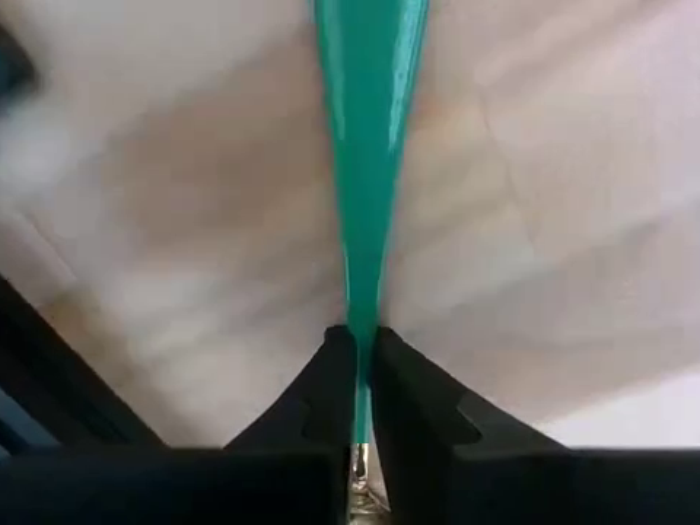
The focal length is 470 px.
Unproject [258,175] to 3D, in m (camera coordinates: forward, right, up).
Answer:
(0.090, -0.018, 0.017)

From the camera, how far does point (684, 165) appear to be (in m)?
0.093

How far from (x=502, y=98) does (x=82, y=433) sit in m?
0.113

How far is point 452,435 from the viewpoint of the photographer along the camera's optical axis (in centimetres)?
6.1

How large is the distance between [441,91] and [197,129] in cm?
4.4

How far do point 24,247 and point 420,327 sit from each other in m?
0.088

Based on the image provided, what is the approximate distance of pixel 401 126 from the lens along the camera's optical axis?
0.082m

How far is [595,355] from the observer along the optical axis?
4.50 inches

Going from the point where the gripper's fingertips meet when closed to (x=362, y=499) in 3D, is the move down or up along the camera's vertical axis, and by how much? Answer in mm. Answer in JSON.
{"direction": "down", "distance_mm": 45}

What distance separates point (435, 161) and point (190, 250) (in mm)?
52

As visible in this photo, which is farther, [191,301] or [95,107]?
[191,301]

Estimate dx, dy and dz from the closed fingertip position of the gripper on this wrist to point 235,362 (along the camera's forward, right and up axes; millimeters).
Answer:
(2, -29, -5)

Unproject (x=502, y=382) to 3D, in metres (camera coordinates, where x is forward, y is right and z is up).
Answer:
(0.117, 0.037, -0.029)

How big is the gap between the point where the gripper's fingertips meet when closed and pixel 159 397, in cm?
5.2

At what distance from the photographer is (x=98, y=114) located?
3.25 inches

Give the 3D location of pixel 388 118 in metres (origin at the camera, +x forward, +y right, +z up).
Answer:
(0.081, 0.006, 0.024)

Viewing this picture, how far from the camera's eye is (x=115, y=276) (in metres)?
0.099

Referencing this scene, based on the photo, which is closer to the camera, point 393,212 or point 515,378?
point 393,212

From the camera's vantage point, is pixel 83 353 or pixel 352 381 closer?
pixel 352 381

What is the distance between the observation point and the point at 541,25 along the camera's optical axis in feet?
0.263

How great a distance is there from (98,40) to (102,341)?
0.215ft

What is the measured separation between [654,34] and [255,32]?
66 mm

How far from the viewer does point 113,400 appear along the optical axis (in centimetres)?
11.3

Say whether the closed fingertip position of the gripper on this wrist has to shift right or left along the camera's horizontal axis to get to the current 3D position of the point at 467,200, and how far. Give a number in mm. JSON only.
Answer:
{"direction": "right", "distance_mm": 21}

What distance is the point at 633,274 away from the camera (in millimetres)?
104
